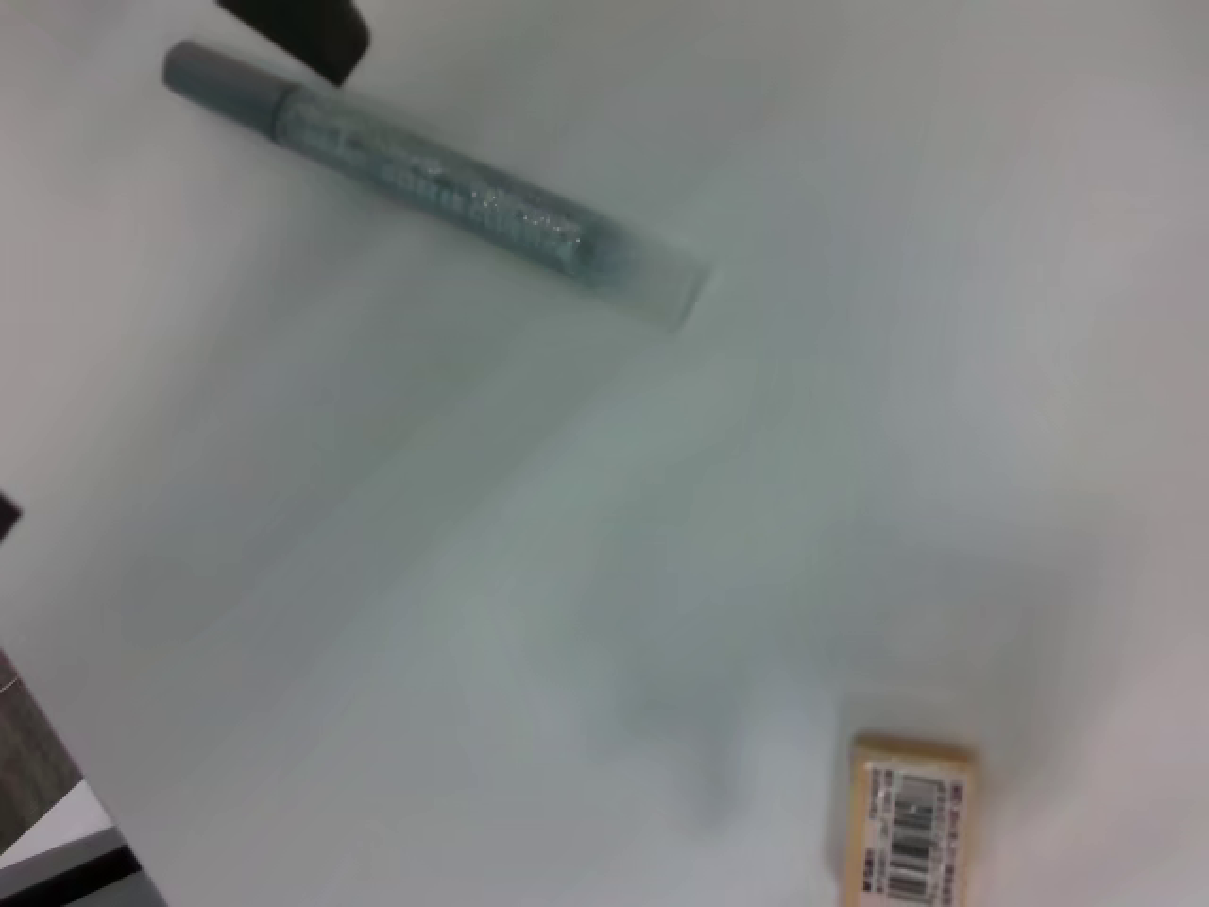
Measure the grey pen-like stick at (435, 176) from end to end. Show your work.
Real span: about 13.0 cm
Endpoints: (168, 52), (690, 295)
Span in the image = sqrt((690 - 168)^2 + (295 - 52)^2) = 576 px
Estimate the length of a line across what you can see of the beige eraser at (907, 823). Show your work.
Real span: about 2.1 cm
Endpoints: (848, 820), (970, 828)
Span in the image = sqrt((970 - 848)^2 + (828 - 820)^2) = 122 px
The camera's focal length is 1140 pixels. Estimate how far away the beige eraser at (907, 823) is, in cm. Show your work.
Depth = focal length * real span / span in the image = 1140 * 2.1 / 122 = 19.6 cm
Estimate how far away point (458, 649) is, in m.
0.243
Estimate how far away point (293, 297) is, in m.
0.256
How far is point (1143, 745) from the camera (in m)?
0.206
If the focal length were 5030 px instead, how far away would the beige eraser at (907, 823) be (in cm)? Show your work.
Depth = focal length * real span / span in the image = 5030 * 2.1 / 122 = 86.6 cm
